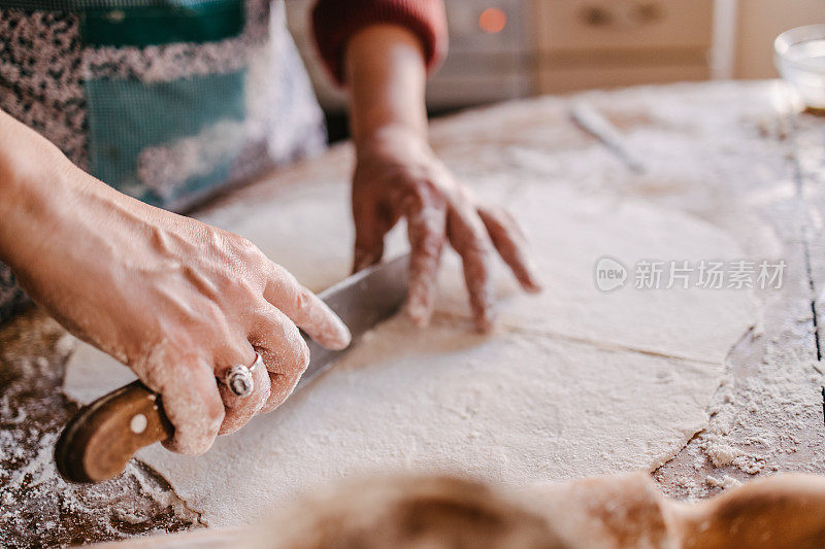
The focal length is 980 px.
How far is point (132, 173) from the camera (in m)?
0.80
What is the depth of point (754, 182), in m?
0.85
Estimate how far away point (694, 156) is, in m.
0.92
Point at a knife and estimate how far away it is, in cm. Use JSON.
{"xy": [144, 407], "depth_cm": 49.7}
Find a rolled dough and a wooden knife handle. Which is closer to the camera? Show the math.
Rolled dough: at (462, 378), depth ≈ 63.0 cm
Wooden knife handle: at (110, 434), depth ≈ 48.4 cm
Depths: 48.4 < 63.0
Closer to the camera: wooden knife handle
